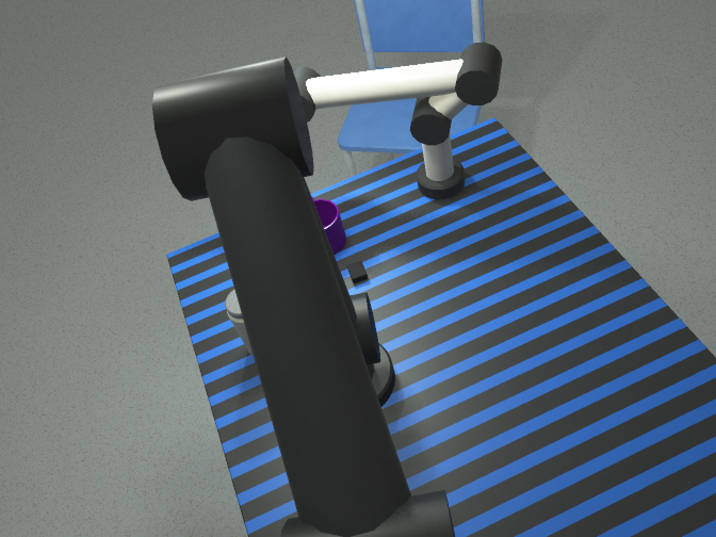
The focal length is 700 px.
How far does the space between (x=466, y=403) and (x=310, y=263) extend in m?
0.618

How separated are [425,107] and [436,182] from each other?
175 millimetres

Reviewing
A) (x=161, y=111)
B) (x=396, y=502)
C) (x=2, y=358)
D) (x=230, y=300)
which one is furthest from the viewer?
(x=2, y=358)

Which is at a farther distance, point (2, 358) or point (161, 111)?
point (2, 358)

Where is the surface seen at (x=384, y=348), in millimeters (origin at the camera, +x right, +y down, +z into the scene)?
(43, 132, 1142)

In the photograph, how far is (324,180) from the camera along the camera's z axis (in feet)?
9.341

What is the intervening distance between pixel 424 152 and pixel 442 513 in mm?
942

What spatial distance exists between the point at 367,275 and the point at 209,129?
714 millimetres

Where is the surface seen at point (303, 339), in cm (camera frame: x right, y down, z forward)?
(-4.1, 5.3, 51.7)

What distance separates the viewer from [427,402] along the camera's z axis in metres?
1.103

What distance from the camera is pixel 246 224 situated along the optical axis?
0.558 meters

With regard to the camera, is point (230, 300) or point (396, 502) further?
point (230, 300)

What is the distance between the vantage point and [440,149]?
1299 millimetres

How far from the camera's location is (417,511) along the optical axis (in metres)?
0.472

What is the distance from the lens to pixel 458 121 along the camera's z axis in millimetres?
2220

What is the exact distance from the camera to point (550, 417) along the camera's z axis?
1.049 m

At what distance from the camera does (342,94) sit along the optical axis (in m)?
1.240

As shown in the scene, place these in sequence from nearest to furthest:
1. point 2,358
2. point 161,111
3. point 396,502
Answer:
point 396,502
point 161,111
point 2,358

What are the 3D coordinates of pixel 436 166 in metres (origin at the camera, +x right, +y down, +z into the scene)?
(0.150, -0.195, 1.332)

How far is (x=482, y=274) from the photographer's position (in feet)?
4.074

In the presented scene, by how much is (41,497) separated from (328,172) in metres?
1.570

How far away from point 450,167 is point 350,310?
50.7 cm
